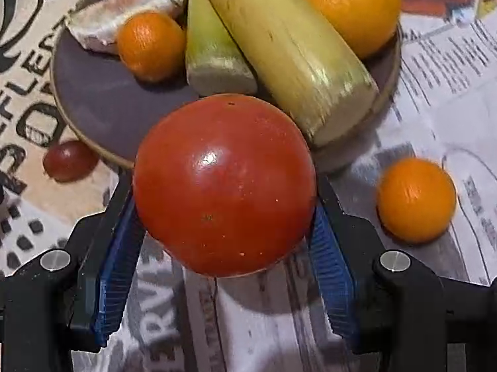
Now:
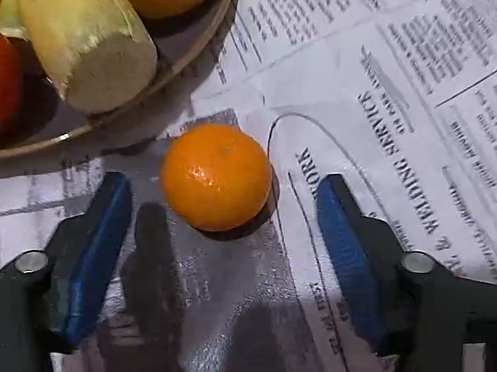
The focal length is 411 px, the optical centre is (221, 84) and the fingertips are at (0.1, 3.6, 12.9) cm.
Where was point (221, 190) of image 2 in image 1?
[431, 209]
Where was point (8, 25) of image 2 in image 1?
[214, 55]
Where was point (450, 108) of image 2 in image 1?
out of view
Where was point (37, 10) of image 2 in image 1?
[279, 52]
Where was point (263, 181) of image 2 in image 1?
[454, 202]
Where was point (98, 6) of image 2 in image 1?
[341, 54]
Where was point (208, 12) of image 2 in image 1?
[384, 58]
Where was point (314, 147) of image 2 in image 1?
[475, 176]
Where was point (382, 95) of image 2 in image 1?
out of view
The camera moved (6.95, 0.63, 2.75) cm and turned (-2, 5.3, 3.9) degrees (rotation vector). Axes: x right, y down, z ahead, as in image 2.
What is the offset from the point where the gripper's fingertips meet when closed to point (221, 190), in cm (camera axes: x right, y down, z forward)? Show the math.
Match in image 1: (431, 209)
Lens distortion: too large to triangulate
Estimated depth: about 11.6 cm
Right of the camera = (x - centre x) * depth / focal length = (221 - 221) * 11.6 / 411 = 0.0 cm
Down from the camera = (y - centre y) * depth / focal length = (190 - 84) * 11.6 / 411 = 3.0 cm
Offset = (right, down, depth) - fingertips = (0.0, 3.0, 11.6) - (0.1, 3.6, 12.9) = (-0.1, -0.6, -1.3) cm
Between the fingers? yes
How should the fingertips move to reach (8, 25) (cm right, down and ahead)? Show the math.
Match in image 1: (214, 55)
Lens distortion: too large to triangulate
Estimated depth: about 15.9 cm
Right of the camera: about -9.2 cm
Down from the camera: about -2.6 cm
Offset = (right, down, depth) - fingertips = (-9.2, -2.6, 15.9) - (0.1, 3.6, 12.9) = (-9.3, -6.2, 3.0) cm
Between the fingers? no
